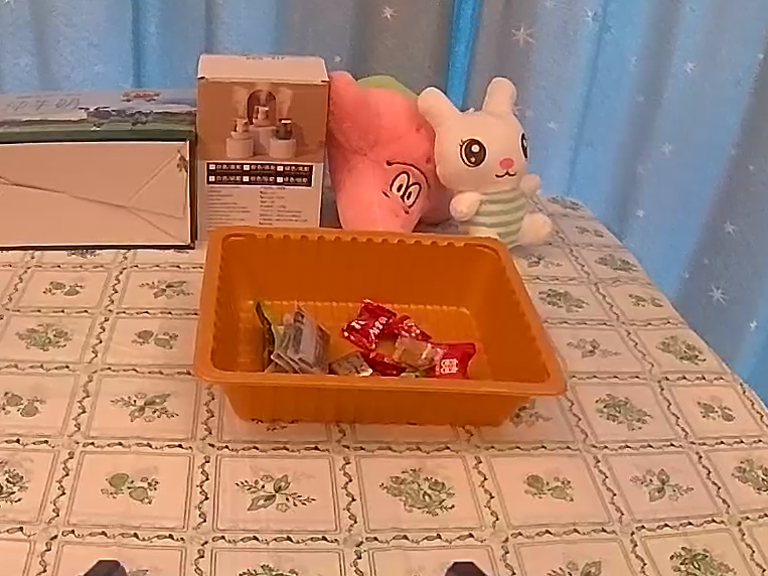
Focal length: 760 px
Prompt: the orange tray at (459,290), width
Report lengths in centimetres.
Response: around 27.3 centimetres

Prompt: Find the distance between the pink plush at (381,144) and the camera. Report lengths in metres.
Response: around 0.770 metres

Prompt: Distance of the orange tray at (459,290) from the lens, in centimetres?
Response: around 69.7 centimetres

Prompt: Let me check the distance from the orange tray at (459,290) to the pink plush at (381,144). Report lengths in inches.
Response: around 7.6 inches

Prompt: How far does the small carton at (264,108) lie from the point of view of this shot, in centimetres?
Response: around 72.0 centimetres

